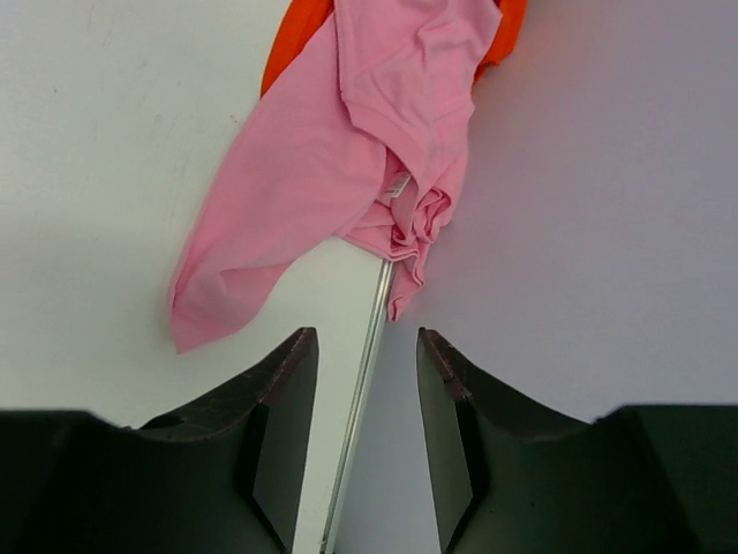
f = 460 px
The pink t-shirt seen at (346, 150) has a depth from the camera of 367 mm.
The metal strip seen at (363, 381) appears at a camera distance of 453 mm.
Of point (104, 57) and point (543, 221), the more remote from the camera is point (543, 221).
